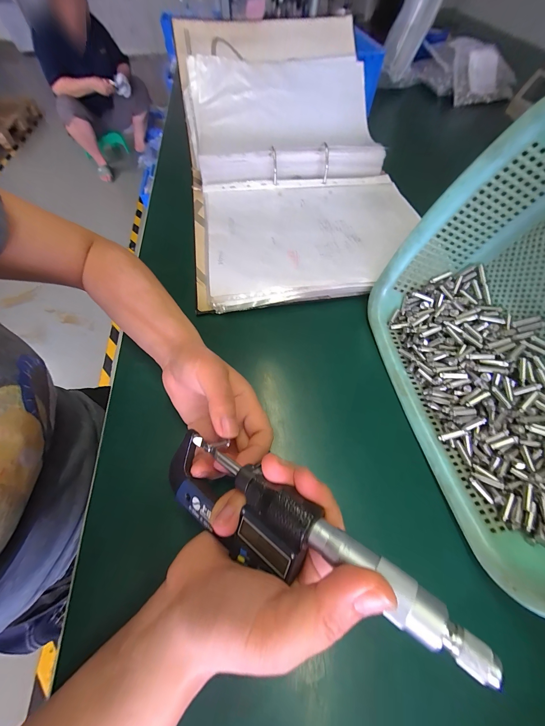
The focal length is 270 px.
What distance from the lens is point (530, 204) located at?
0.231 metres

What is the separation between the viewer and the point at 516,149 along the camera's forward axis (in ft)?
0.647

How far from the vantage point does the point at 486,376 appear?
0.237 m

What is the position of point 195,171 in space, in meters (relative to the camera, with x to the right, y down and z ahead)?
(-0.132, -0.327, 0.456)

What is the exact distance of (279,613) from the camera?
112 millimetres

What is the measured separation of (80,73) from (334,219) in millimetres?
1582

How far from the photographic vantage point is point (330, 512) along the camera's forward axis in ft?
0.468

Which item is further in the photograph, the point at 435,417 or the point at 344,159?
the point at 344,159

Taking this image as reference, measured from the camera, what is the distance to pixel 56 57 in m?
1.166

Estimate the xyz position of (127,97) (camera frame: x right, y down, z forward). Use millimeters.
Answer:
(-691, -1270, 1280)

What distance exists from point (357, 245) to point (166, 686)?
419 mm

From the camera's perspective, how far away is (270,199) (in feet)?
1.311

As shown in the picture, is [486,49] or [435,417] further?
[486,49]

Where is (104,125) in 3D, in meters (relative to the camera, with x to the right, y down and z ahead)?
(-0.866, -1.226, 1.380)

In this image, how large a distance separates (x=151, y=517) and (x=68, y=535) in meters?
0.106

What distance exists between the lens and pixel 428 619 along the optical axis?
105 millimetres

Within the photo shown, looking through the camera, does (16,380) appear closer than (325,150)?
Yes

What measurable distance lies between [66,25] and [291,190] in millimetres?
1572

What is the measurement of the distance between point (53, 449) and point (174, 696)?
8.69 inches

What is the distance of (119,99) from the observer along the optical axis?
4.121 feet

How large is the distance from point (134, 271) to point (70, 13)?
5.332 feet

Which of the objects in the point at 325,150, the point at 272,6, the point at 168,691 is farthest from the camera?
the point at 272,6

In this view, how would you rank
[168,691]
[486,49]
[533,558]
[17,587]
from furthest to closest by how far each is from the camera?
[486,49], [17,587], [533,558], [168,691]
